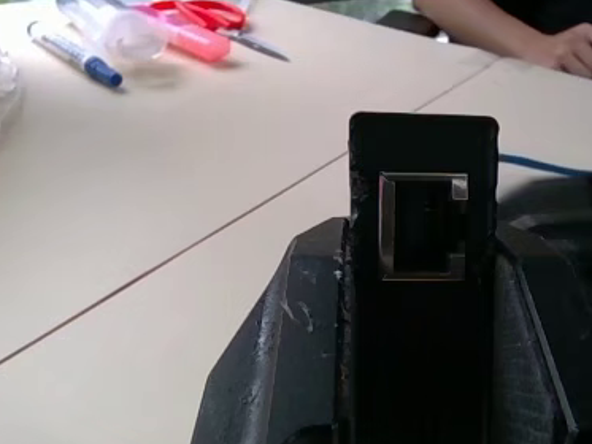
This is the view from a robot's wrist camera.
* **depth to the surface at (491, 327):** 8.2 cm
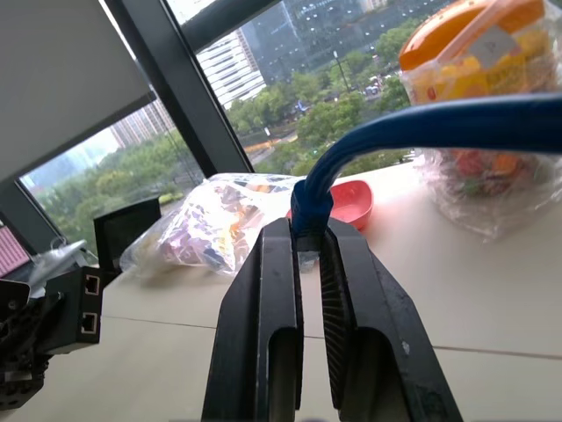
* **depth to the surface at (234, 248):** 54.0 cm
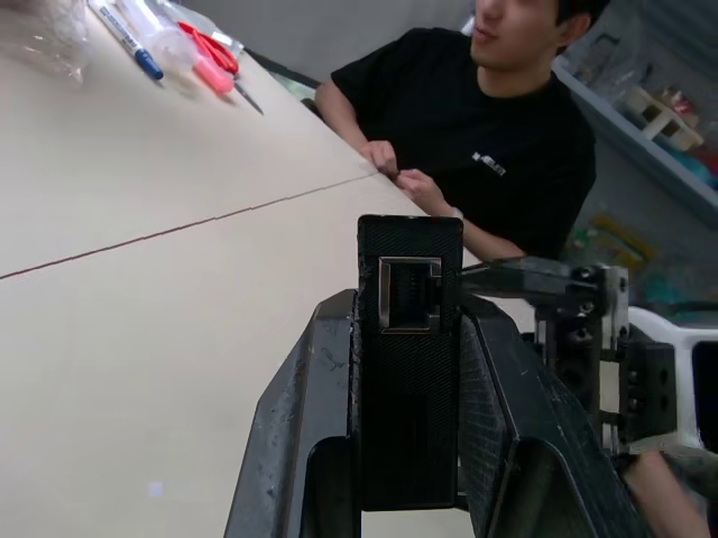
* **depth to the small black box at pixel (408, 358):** 8.6 cm
